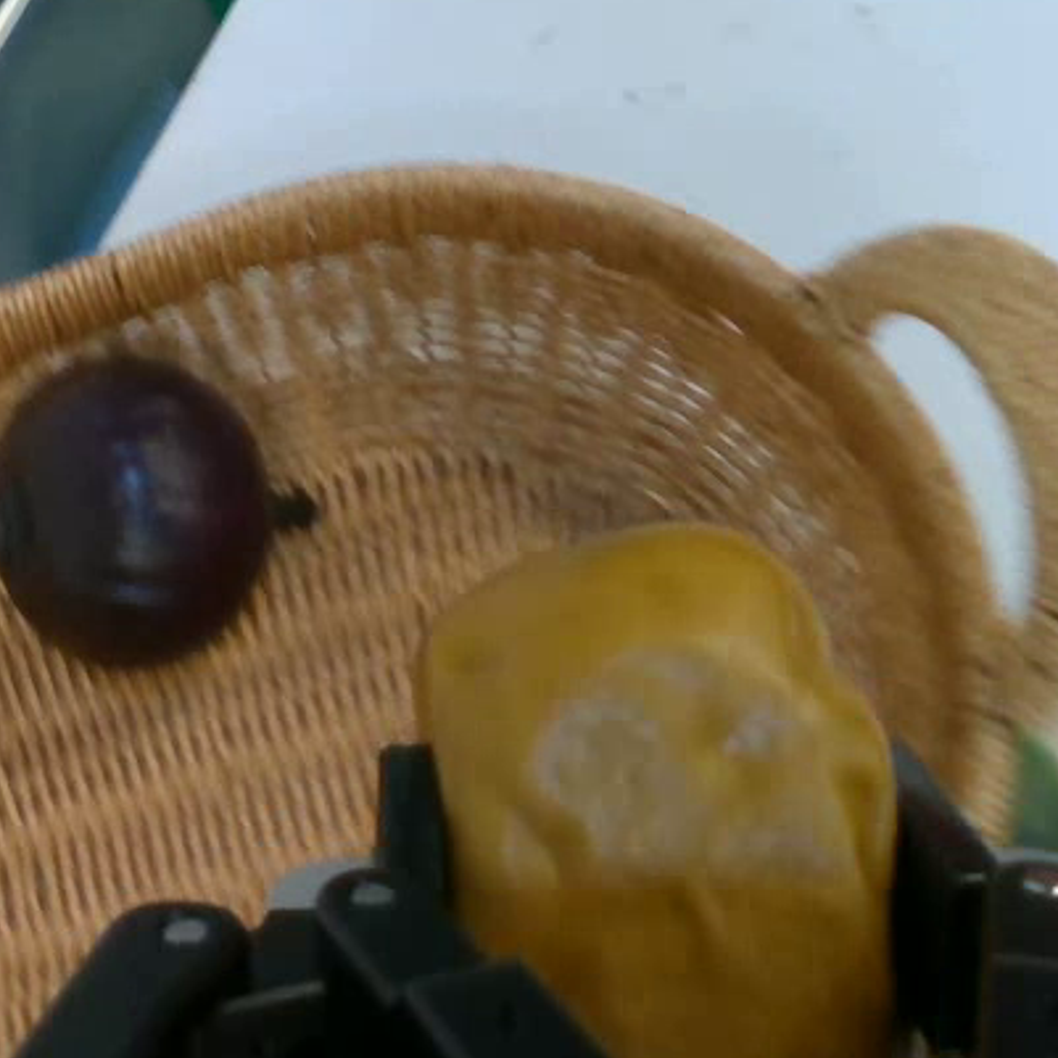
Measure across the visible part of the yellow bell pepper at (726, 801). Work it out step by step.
True size ≈ 4.4 cm
Edge pixels: (452, 838), (894, 779)
Size in pixels = √((894 − 452)² + (838 − 779)²) = 446 px
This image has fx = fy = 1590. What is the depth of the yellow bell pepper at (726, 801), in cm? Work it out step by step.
Distance = focal length × true size / size in pixels = 1590 × 4.4 / 446 = 15.7 cm
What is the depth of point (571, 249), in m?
0.389
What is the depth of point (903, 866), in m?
0.160
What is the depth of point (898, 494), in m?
0.348
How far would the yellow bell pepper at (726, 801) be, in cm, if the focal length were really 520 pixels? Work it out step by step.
Distance = focal length × true size / size in pixels = 520 × 4.4 / 446 = 5.1 cm
